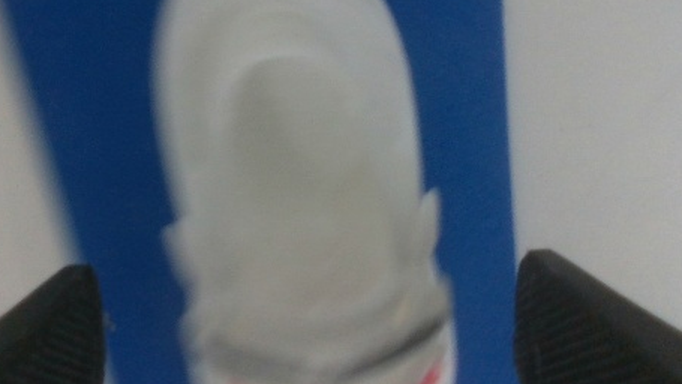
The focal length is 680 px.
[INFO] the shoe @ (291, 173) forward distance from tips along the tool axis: 1.6 in
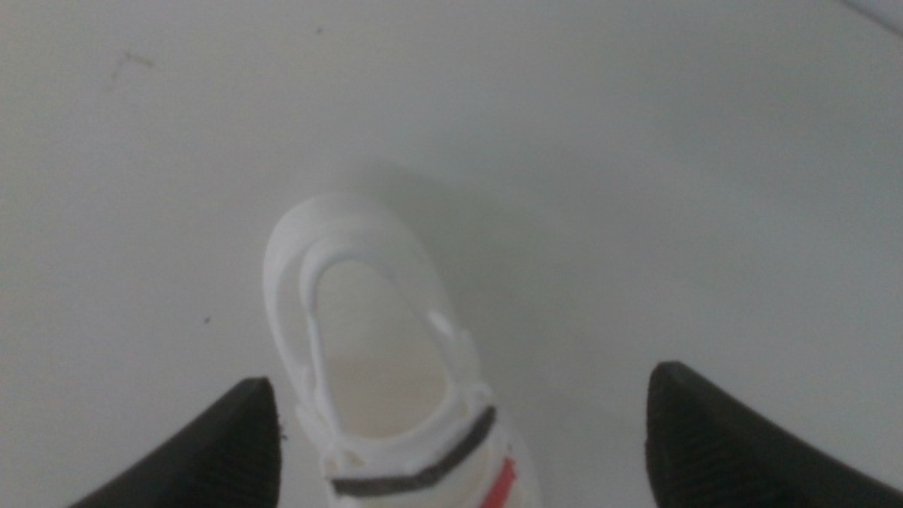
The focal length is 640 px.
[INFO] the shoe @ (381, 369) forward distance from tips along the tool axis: 2.6 in
